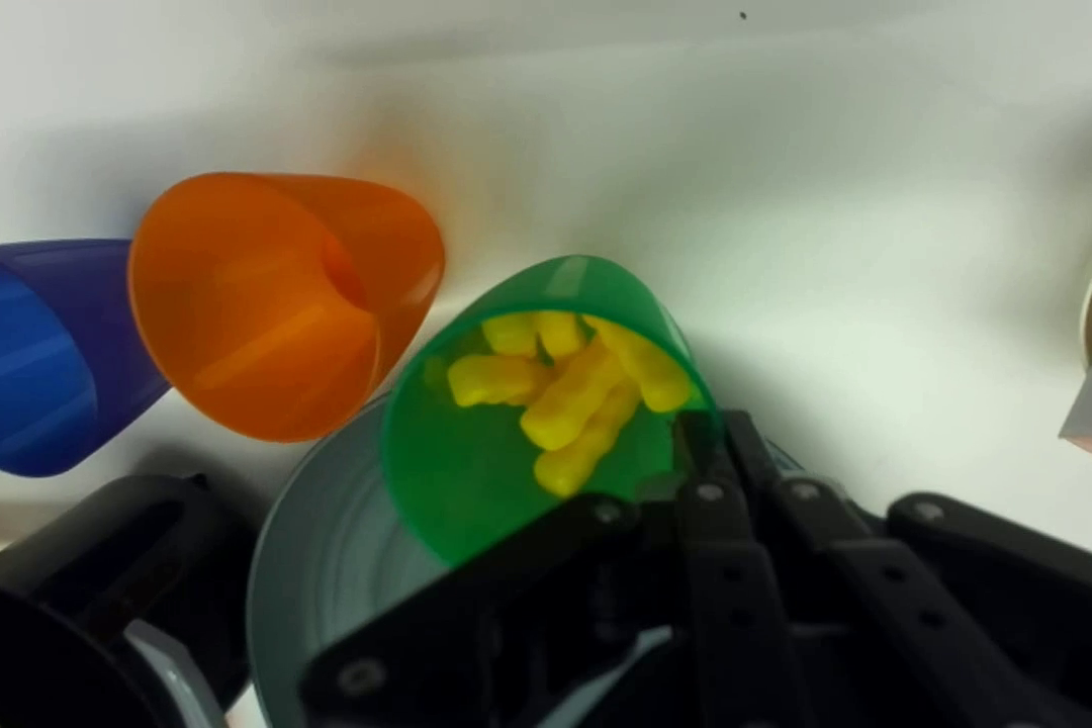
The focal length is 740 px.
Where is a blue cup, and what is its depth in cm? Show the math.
Location: (14, 353)
Opposite edges: (36, 241), (51, 476)
Span in the image = √((51 - 36)² + (476 - 241)²) = 235 px
True span ≈ 8.1 cm
Distance = focal length × true span / span in the image = 740 × 8.1 / 235 = 25.5 cm
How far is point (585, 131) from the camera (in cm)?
24.9
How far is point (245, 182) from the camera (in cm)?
19.3
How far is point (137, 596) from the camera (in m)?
0.280
